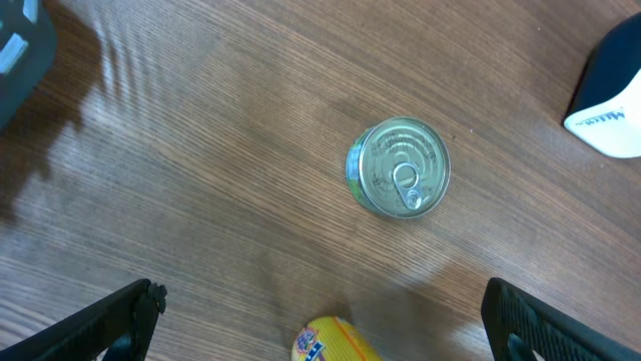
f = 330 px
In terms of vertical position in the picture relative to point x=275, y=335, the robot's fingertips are further up.
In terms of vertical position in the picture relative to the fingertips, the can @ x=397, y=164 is further up.
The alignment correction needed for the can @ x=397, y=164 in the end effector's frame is 0.057 m to the right and 0.024 m down.
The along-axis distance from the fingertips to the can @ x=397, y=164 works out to 0.153 m.
